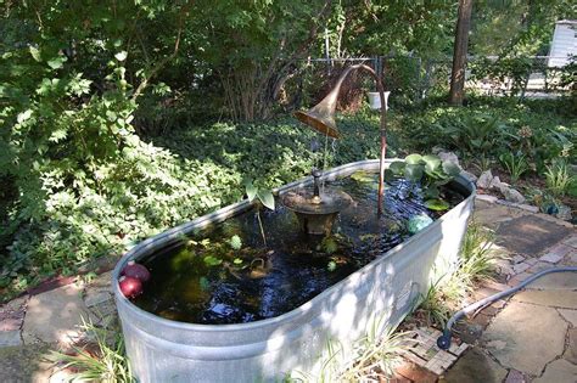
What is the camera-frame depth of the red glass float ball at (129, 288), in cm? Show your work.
Opposite edges: (118, 286), (142, 286)
Physical span across the line of sight ≈ 10.5 cm
Apparent span = 142 - 118 = 24 px
Focal length ≈ 430 px
Distance = focal length × physical span / apparent span = 430 × 10.5 / 24 = 188.1 cm
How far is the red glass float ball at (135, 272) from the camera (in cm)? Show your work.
Opposite edges: (123, 268), (150, 276)
Physical span across the line of sight ≈ 12.9 cm
Apparent span = √((150 - 123)² + (276 - 268)²) = 28 px
Distance = focal length × physical span / apparent span = 430 × 12.9 / 28 = 198.1 cm
